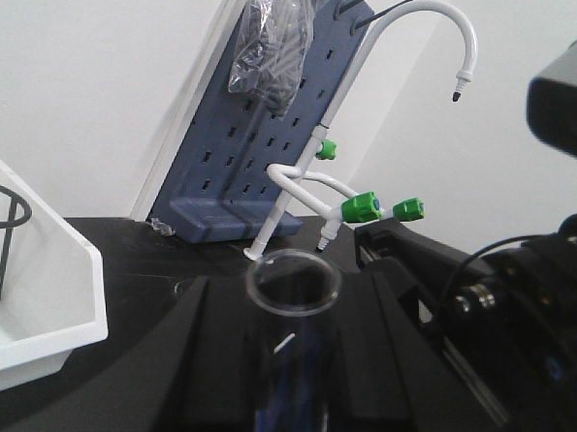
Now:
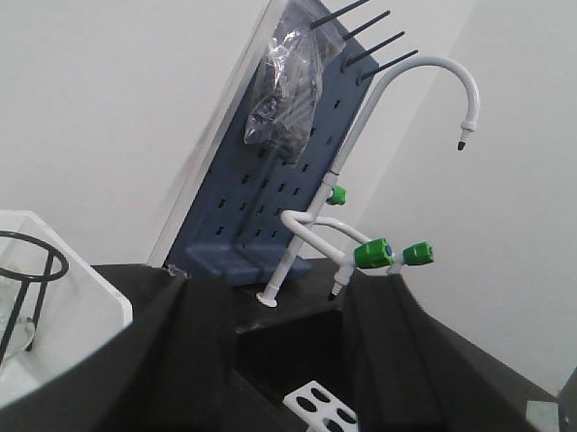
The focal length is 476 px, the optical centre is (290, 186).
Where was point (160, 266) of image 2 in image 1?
[143, 220]
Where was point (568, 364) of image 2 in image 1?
hidden
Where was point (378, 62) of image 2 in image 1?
[373, 9]
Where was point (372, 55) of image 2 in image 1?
[367, 1]
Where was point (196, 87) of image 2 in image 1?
[176, 30]
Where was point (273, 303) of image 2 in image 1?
[260, 258]
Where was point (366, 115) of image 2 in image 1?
[358, 65]
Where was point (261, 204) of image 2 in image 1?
[249, 159]
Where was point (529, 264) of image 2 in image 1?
[521, 222]
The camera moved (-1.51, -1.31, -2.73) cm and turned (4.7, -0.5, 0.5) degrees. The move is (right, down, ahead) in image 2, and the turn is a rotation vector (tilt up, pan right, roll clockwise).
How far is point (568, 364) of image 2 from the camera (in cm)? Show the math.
In image 1: hidden, so can't triangulate
Estimated depth ≈ 118.5 cm
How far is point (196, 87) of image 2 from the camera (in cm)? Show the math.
In image 1: (176, 30)
Lens distortion: small
With the camera's turn undone = (176, 30) rotated by (-4.7, 0.5, -0.5) degrees = (182, 73)
Parallax in x = 182 - 196 = -14 px
Pixels from centre = 182 - 290 = -108 px
Depth = (focal length · move right - pixels from centre · move ahead) / parallax = (476 · (-1.51) - (-108) · (-2.73)) / (-14) = (-718.76 - 294.84) / (-14) = -1013.6 / (-14) = 72.4 cm
